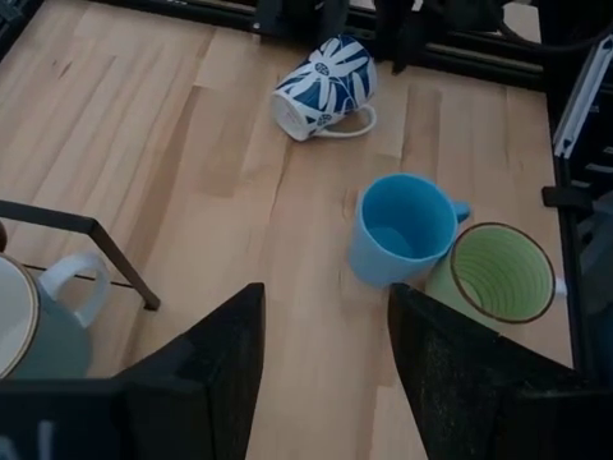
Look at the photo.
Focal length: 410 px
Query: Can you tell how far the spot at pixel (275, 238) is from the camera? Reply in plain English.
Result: Somewhere near 45.0 centimetres.
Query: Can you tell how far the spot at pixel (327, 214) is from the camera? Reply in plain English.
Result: Somewhere near 47.1 centimetres.
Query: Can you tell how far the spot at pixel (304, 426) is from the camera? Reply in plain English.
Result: Somewhere near 37.1 centimetres.
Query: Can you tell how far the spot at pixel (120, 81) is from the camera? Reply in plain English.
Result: Somewhere near 52.2 centimetres.
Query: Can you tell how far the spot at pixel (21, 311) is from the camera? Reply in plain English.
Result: Somewhere near 23.2 centimetres.
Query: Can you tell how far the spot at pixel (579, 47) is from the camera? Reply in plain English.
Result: Somewhere near 54.3 centimetres.
